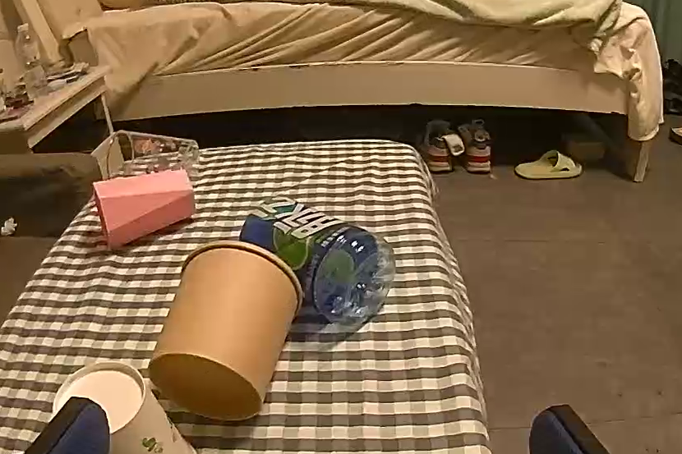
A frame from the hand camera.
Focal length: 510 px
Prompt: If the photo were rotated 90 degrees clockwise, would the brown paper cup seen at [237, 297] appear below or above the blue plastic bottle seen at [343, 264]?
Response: above

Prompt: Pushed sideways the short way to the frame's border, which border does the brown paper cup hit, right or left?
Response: left

